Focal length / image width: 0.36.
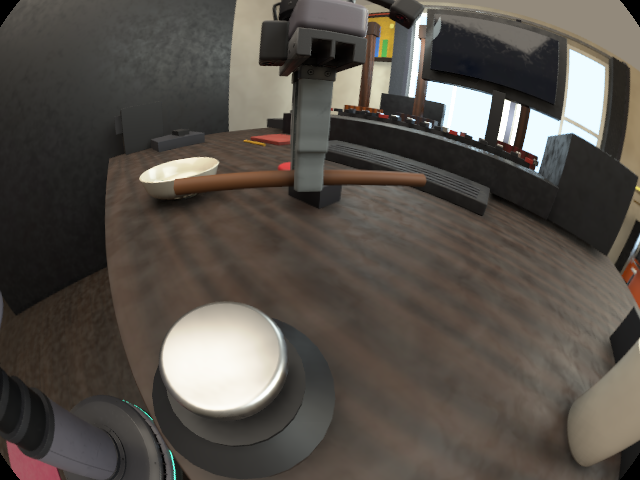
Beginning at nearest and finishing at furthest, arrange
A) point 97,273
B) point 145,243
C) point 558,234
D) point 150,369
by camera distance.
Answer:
point 150,369
point 145,243
point 558,234
point 97,273

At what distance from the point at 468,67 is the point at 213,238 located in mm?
1197

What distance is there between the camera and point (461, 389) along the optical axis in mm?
135

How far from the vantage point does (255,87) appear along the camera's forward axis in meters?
2.531

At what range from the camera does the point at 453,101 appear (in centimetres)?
222.7

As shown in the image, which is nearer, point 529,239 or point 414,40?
point 529,239

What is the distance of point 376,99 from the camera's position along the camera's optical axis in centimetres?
304.0

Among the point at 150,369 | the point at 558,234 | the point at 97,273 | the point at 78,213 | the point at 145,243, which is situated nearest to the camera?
the point at 150,369

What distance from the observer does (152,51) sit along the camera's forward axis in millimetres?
811

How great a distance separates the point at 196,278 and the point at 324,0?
0.269m

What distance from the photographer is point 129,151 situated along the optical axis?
84.9 centimetres

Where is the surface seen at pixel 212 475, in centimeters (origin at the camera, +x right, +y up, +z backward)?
(-6.5, -14.2, -7.6)

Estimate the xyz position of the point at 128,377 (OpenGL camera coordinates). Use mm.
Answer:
(-830, -596, -631)

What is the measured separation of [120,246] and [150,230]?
56 millimetres

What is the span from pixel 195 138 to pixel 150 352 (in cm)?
107.1

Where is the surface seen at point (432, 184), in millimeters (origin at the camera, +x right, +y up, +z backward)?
(272, 134, -505)

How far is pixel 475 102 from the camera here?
2053mm

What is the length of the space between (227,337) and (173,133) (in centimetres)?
126.6

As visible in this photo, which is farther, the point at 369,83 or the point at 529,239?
the point at 369,83

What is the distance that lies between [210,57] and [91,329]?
6.050 feet

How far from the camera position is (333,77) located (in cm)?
14.6

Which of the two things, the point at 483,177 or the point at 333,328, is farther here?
the point at 483,177

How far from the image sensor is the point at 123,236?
0.270 m
